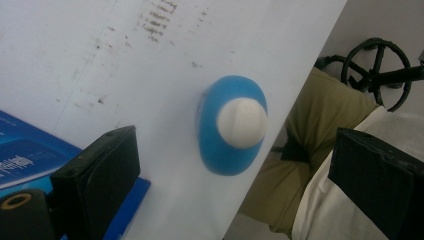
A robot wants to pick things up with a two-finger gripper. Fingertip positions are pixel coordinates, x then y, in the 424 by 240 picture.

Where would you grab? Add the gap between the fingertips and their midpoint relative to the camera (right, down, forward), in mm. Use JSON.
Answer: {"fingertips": [[192, 122], [276, 136]], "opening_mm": 65, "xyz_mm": [17, 7, 162]}

